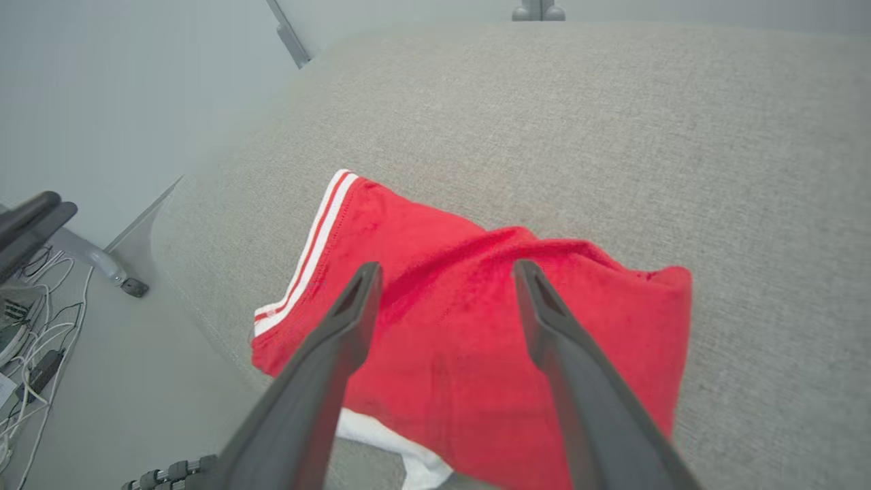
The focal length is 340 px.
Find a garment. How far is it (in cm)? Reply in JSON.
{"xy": [449, 383], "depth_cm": 14.9}
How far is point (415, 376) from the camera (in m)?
0.16
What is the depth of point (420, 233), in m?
0.18
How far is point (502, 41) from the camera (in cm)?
35.5
